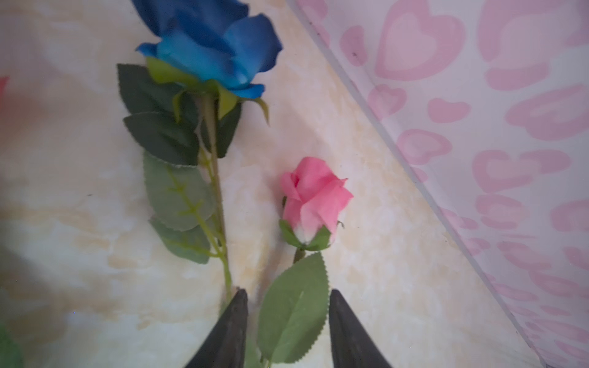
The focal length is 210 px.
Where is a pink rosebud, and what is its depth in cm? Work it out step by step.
Location: (313, 201)
Opposite edges: (295, 230), (328, 166)
Size in the image = sqrt((328 - 295)^2 + (230 - 166)^2) = 72 px
True size: about 4.6 cm
Depth = focal length * true size / size in the image = 210 * 4.6 / 72 = 13.4 cm
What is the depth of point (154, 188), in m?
0.11
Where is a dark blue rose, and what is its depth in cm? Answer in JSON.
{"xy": [209, 47], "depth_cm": 9.9}
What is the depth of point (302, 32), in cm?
20.1
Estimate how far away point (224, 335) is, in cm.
6.7
